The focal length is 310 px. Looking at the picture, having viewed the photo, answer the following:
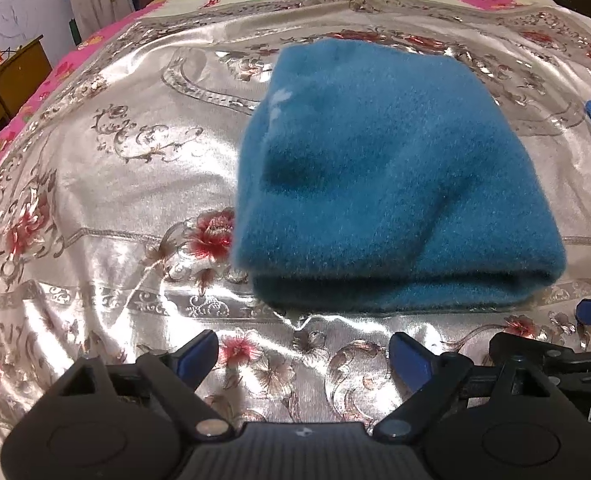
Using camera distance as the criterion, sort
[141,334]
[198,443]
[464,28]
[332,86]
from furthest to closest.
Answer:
[464,28] → [332,86] → [141,334] → [198,443]

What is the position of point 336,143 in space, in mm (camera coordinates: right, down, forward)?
(24, -59, 182)

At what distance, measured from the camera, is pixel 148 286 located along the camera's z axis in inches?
7.44

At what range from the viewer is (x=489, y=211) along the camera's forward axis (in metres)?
0.16

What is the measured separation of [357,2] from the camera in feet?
1.92

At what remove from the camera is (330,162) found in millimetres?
177

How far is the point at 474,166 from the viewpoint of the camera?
0.526ft

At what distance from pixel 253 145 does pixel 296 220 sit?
3.43 inches

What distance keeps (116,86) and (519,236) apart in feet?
1.79

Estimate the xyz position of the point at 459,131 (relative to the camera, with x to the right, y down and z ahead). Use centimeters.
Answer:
(9.9, -6.9, 16.4)

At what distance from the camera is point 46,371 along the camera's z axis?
16.7cm

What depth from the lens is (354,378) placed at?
159 millimetres

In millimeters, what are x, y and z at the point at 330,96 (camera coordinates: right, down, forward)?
(24, -103, 206)

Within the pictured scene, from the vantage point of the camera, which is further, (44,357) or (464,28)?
(464,28)

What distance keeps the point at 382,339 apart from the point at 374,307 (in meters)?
0.02

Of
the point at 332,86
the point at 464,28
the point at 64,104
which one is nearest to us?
the point at 332,86

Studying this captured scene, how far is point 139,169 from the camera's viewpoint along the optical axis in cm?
26.6

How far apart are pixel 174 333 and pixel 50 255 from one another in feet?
0.53

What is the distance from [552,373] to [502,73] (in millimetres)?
494

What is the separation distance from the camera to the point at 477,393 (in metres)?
0.08

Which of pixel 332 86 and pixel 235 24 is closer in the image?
pixel 332 86

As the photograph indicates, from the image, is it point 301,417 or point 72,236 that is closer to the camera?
point 301,417

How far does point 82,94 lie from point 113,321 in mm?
476
